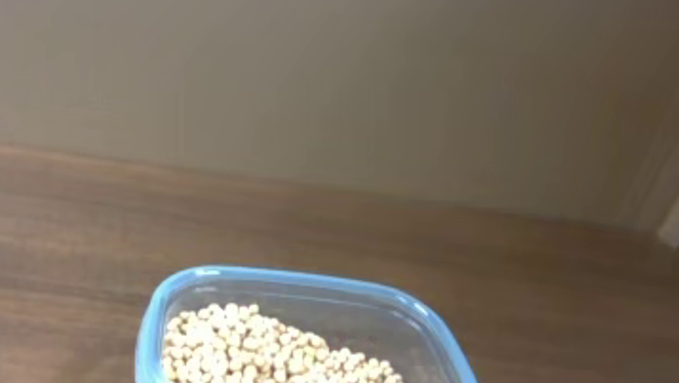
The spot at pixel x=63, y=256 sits 43 cm from the camera.
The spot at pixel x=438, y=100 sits 64 cm from the camera.
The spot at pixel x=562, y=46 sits 64 cm from the camera.
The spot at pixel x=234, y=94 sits 60 cm from the camera.
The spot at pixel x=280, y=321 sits 35 cm from the camera.
